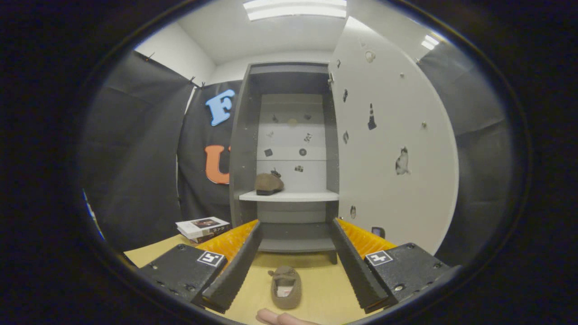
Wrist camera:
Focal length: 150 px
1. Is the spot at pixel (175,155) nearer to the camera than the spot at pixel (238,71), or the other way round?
The spot at pixel (175,155)
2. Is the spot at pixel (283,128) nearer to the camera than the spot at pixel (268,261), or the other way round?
The spot at pixel (268,261)
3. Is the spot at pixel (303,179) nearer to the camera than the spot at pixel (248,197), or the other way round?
The spot at pixel (248,197)
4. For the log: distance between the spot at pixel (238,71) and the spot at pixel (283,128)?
177.5 cm
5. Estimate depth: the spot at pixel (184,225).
49.7 cm
